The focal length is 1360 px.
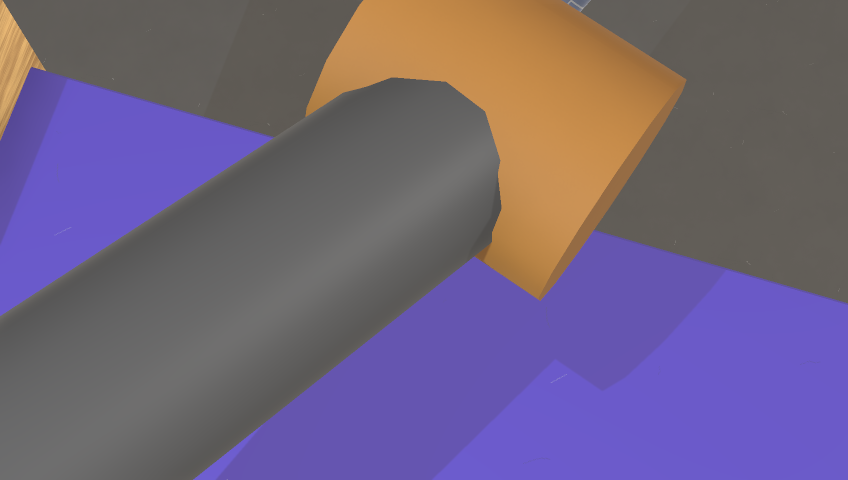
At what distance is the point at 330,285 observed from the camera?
45.2cm

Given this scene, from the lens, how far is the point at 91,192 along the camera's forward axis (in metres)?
1.03

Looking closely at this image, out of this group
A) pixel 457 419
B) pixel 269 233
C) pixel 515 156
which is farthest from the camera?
pixel 457 419

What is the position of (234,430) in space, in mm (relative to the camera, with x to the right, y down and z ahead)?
(-61, 62, 442)

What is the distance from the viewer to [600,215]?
56.6 cm

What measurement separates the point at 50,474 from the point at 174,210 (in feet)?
0.34

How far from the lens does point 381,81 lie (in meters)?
0.50

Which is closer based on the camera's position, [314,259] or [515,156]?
[314,259]

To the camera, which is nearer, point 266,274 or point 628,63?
point 266,274

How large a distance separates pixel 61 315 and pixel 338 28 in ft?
4.43

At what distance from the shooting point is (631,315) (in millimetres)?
1015

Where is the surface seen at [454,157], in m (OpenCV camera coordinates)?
(0.011, -0.029, 0.486)

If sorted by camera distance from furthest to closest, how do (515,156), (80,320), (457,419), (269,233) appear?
(457,419), (515,156), (269,233), (80,320)

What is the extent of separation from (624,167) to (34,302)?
0.22m

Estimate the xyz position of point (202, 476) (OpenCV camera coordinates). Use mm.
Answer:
(-159, 169, 976)

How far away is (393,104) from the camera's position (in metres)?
0.49

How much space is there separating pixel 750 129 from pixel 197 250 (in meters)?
1.37

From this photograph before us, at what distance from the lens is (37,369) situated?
1.326 ft

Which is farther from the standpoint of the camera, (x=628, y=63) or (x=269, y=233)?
(x=628, y=63)

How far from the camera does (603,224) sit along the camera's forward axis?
1.67m

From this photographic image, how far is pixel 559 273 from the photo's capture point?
55.5 centimetres

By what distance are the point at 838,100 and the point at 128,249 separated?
1.44 metres

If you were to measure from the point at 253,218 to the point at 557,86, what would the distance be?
0.12 meters
